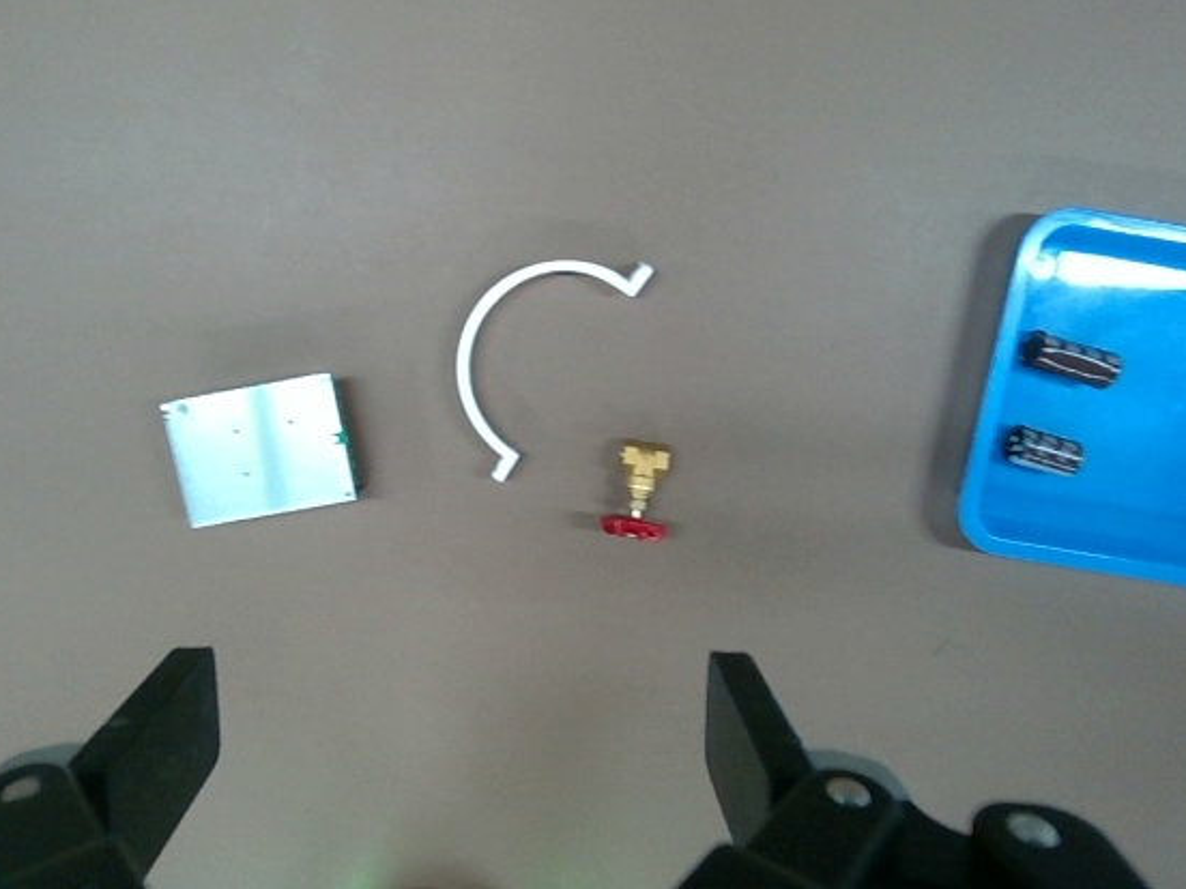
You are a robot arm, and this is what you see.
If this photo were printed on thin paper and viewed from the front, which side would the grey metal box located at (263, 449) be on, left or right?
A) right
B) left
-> B)
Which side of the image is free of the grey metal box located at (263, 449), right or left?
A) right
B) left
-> A)
